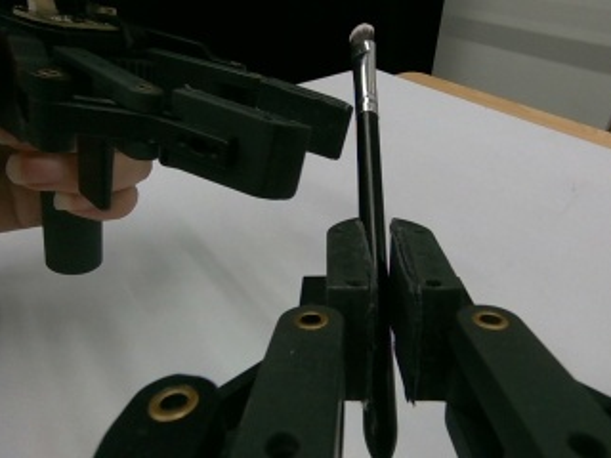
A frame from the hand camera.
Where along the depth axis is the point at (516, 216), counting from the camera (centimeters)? The point at (516, 216) sits about 29.0 cm away.
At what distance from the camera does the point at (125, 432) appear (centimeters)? Looks like 5.4 cm.
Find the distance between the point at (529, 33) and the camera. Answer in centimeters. The camera is 132.8 cm from the point at (529, 33).
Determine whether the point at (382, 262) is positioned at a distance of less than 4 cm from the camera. No.
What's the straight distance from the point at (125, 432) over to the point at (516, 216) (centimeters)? I get 29.7 cm.
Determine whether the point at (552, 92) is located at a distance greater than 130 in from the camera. No.
